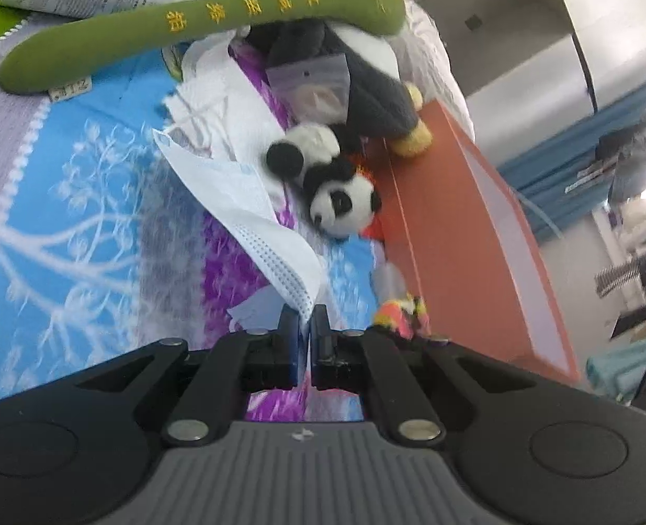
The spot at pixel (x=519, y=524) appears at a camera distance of 4.0cm.
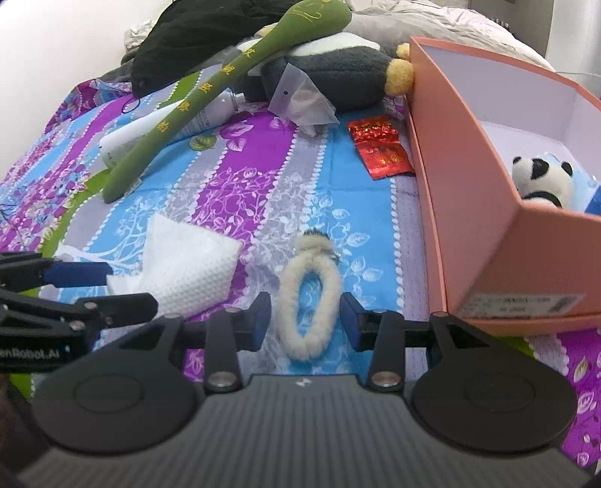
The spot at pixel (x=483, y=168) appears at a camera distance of 10.6cm.
